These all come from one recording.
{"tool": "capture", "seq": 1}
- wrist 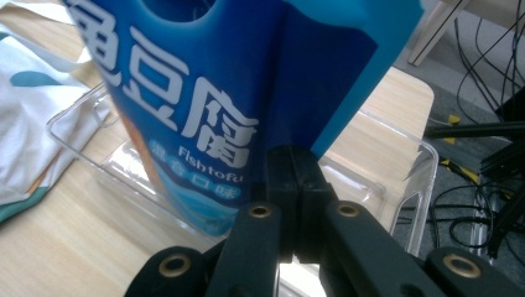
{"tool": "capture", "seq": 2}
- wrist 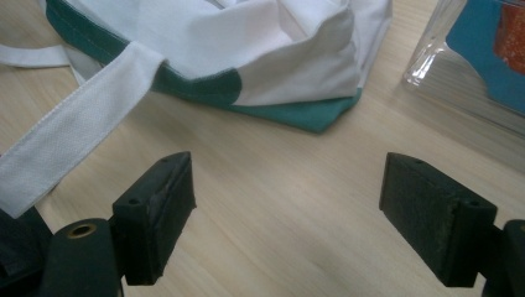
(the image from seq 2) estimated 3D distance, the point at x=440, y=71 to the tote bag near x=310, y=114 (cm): 12
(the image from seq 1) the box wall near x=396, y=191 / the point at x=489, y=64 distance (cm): 172
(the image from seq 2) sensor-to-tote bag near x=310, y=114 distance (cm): 18
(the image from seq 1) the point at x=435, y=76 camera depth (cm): 138
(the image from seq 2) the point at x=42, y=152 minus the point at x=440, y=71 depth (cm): -9
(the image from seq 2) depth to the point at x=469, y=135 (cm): 18
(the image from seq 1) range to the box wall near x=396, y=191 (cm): 28
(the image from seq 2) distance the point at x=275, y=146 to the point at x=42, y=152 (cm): 13
